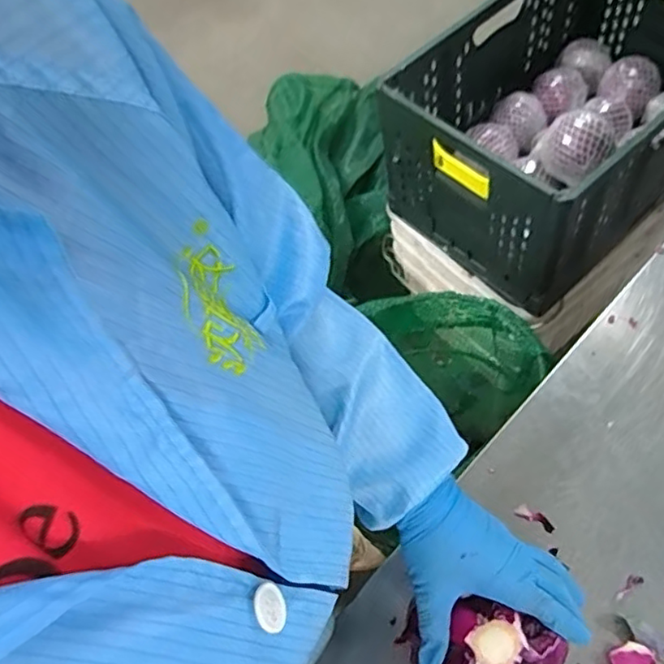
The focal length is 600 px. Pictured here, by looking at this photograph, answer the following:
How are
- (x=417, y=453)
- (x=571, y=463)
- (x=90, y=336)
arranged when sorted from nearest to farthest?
(x=90, y=336)
(x=417, y=453)
(x=571, y=463)

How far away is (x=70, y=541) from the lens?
0.690 ft

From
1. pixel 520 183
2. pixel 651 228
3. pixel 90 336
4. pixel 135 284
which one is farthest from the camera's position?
pixel 651 228

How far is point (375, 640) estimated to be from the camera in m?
0.561

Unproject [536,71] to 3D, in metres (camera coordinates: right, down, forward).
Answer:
(0.460, -0.577, 1.370)

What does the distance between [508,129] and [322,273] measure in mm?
994

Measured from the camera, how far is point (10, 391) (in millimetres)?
191

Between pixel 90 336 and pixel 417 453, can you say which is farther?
pixel 417 453

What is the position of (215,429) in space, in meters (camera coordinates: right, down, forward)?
(-0.046, 0.040, 0.246)

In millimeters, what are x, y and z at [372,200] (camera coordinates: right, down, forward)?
(108, -324, 1552)

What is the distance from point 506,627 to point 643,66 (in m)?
1.277

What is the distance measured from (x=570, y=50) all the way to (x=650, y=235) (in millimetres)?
440

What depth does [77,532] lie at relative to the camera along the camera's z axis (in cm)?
21.2

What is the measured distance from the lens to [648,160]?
1.052 meters

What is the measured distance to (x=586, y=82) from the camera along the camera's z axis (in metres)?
1.330

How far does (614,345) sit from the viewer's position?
26.78 inches

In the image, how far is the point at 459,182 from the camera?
103.0 cm

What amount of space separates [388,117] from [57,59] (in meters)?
0.923

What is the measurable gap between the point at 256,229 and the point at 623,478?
454 mm

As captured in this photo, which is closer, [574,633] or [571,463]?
[574,633]

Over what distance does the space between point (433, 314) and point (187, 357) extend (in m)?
0.727

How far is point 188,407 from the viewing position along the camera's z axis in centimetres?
23.9

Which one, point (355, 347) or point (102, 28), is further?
point (355, 347)
